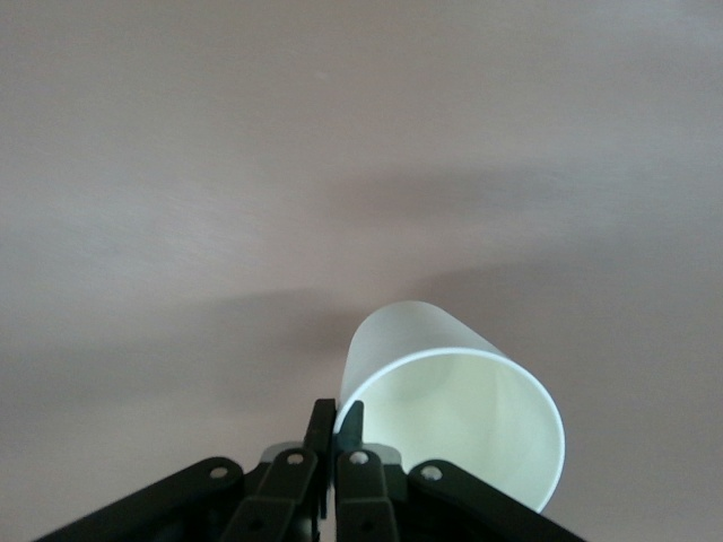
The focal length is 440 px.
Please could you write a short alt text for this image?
Black gripper fingers at the rim of a tilted white cup against a plain grey-beige surface.

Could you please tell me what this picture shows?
A black gripper is closed around the rim of a plain white cup, with a smooth greyish surface behind it.

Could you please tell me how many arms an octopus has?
An octopus has eight arms.

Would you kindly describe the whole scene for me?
Black gripper fingers with silver-coloured screws reach in from the bottom of the view and meet at the edge of a white, open-ended cup. The cup is tilted so that its pale, empty-looking inside is visible. Behind it is a plain grey-beige surface with soft shadows and faint highlights.

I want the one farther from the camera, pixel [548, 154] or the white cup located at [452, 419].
pixel [548, 154]

